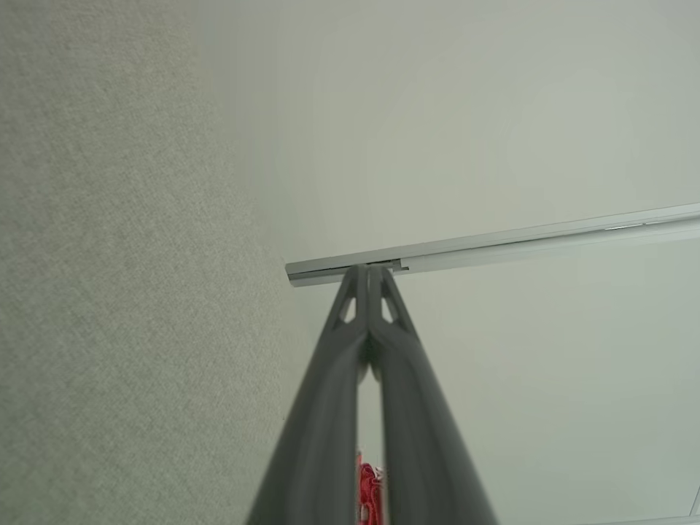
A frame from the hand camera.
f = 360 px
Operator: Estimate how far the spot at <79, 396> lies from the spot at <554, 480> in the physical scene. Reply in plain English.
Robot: Around 126.2 cm, point to point.
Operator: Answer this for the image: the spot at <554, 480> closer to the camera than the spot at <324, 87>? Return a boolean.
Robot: false
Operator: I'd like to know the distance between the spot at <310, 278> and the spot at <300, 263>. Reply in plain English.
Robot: roughly 4.2 cm
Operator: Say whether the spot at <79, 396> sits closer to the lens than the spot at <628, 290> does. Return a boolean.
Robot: true
